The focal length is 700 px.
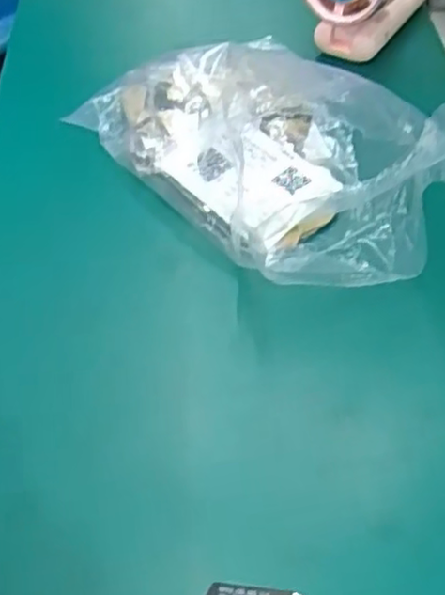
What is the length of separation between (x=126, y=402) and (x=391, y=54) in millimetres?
305

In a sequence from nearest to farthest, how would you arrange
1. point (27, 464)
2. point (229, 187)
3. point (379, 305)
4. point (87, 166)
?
point (27, 464) < point (379, 305) < point (229, 187) < point (87, 166)

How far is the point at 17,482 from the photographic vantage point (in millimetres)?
296

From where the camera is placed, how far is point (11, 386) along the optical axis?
12.38 inches

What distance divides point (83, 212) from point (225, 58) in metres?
0.117

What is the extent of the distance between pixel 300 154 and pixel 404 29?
168mm

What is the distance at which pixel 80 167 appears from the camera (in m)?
0.412

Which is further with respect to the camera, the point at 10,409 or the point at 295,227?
the point at 295,227

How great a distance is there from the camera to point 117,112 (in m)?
0.424

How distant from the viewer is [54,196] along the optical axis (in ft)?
1.317

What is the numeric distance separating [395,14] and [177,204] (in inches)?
8.91

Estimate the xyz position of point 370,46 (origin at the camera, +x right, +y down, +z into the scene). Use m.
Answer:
(0.098, -0.166, 0.476)

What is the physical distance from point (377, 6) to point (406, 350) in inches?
9.01

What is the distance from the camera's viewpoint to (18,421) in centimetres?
30.8

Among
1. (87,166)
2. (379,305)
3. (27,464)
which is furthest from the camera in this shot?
(87,166)

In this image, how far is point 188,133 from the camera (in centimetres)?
39.5

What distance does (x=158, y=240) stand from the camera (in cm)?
36.4

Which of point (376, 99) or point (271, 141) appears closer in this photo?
point (376, 99)

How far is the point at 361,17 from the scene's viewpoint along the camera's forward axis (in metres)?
0.447

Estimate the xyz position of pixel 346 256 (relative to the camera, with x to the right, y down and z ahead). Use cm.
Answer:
(6.2, -2.0, 35.2)

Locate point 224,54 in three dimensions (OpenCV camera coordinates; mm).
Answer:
(1, -134, 396)

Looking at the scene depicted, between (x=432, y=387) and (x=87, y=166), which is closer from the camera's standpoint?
(x=432, y=387)

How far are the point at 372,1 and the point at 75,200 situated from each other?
219mm
